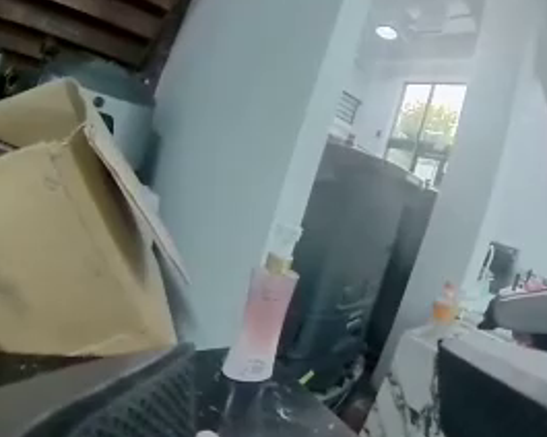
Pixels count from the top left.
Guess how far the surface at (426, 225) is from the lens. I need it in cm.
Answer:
The camera is 145.1cm from the surface at (426, 225).
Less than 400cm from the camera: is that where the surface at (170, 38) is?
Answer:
Yes.
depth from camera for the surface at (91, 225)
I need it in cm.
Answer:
The surface at (91, 225) sits about 34.6cm away.
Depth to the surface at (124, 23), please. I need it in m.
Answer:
Estimated at 1.740m.
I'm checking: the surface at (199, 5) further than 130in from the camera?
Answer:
No.
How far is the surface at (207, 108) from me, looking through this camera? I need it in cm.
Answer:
Close to 132.5cm.
